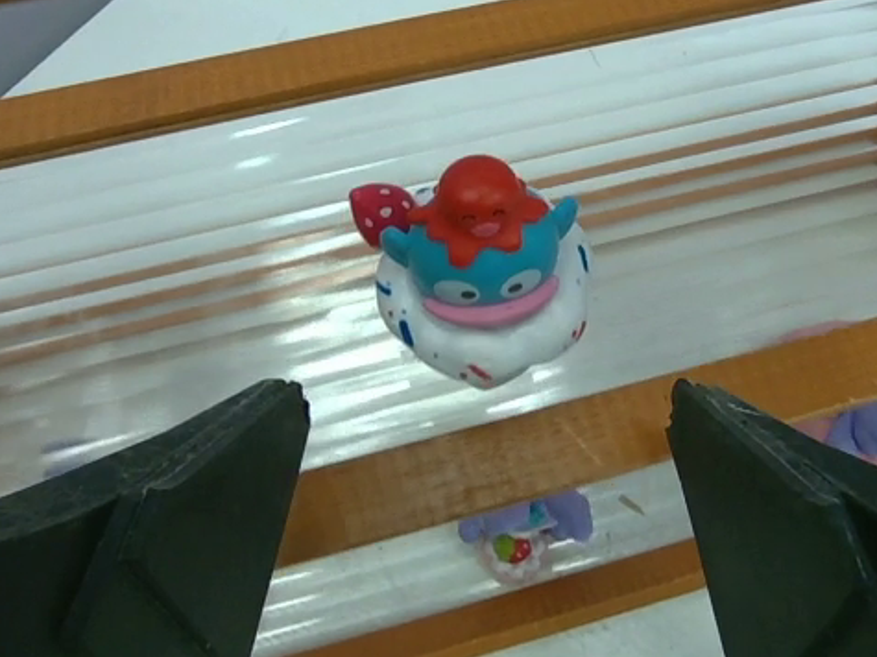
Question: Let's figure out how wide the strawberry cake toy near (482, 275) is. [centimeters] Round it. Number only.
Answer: 4

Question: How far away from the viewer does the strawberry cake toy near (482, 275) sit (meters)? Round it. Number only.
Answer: 0.12

